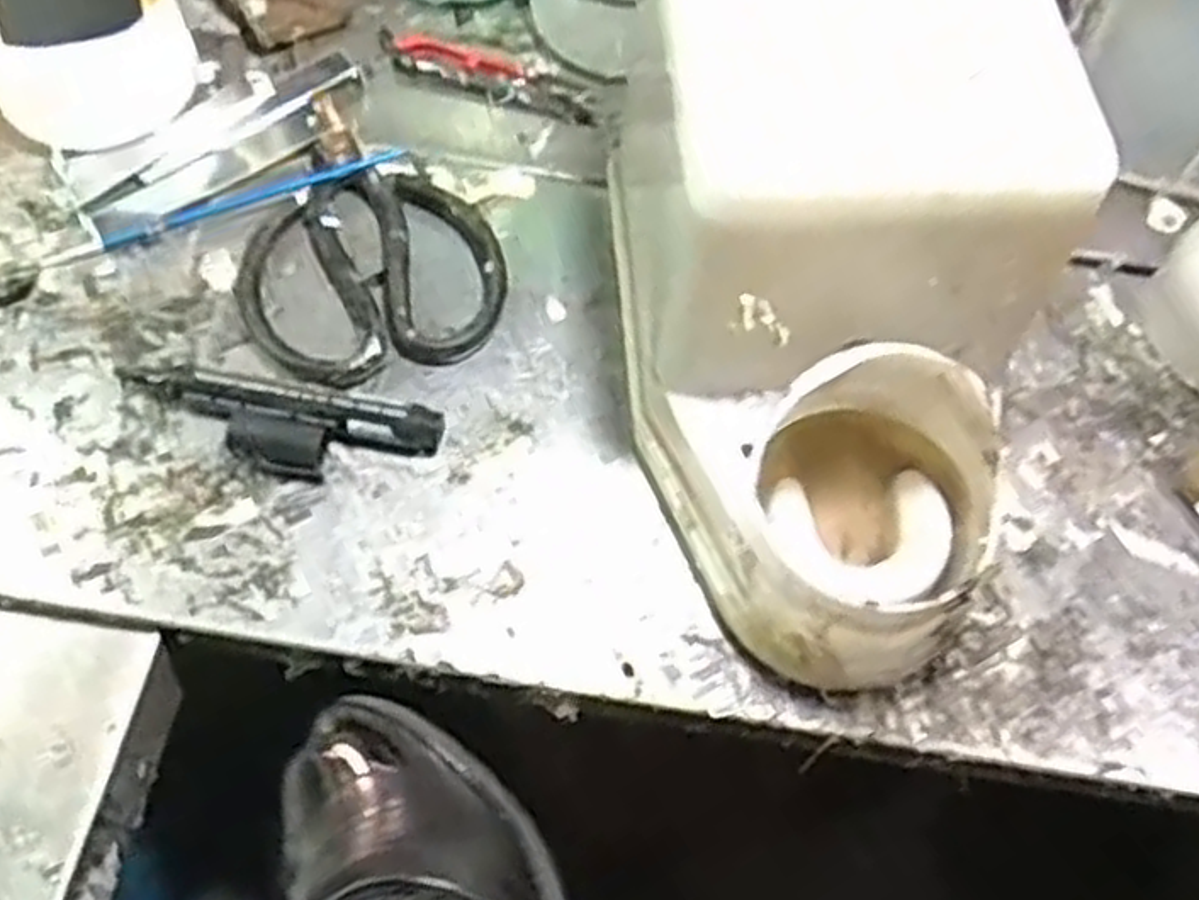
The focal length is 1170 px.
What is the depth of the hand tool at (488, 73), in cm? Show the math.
Edges: (380, 41), (593, 108)
Real span parallel to the image plane ≈ 10.6 cm
Span in pixels = √((593 − 380)² + (108 − 41)²) = 223 px
Depth = focal length × real span / span in pixels = 1170 × 10.6 / 223 = 55.6 cm
